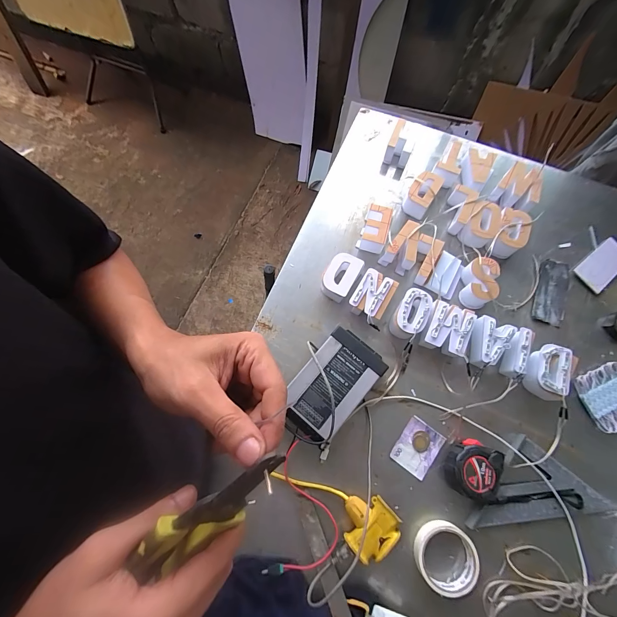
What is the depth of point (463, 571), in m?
0.452
